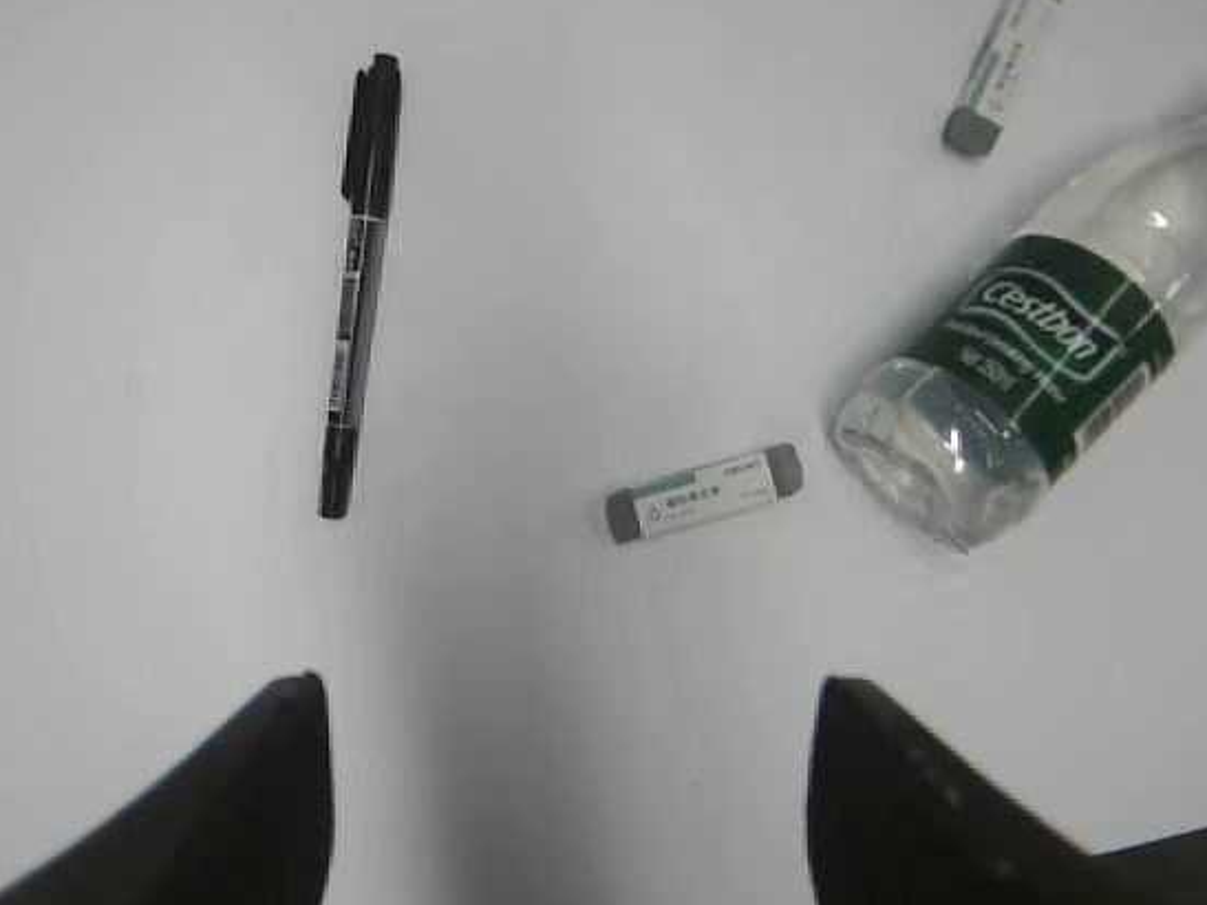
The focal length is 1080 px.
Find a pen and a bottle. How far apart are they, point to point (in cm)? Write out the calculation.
Pen: at (371, 151), depth ≈ 31.6 cm
Bottle: at (958, 431), depth ≈ 28.8 cm
Gap in the image plane ≈ 18.0 cm
Depth gap = 31.6 − 28.8 = 2.8 cm
Total distance = √(gap in the image plane² + depth gap²) = √(18.0² + 2.8²) = 18.2 cm
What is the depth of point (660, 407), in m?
0.33
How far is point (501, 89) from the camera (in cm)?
32.4
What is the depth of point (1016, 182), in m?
0.33
